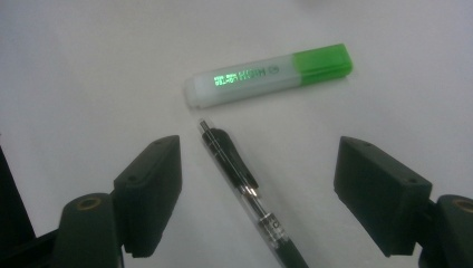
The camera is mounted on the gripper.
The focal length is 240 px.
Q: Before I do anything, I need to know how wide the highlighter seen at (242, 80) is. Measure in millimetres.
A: Approx. 24 millimetres.
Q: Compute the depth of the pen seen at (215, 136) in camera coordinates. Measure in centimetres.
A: Approx. 16.4 centimetres.
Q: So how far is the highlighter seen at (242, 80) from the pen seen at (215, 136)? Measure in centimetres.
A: Approx. 4.3 centimetres.
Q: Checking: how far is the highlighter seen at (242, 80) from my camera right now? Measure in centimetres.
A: Approx. 17.0 centimetres.
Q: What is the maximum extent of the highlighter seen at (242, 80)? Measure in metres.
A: Approx. 0.121 metres.
